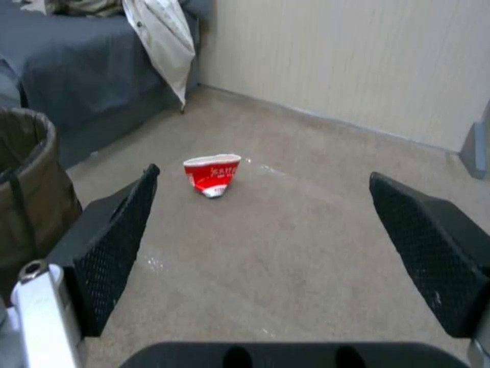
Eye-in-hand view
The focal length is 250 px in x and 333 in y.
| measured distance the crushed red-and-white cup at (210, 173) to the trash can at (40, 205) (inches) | 15.9 |
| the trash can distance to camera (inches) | 14.1 |
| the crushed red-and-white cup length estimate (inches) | 5.2 |
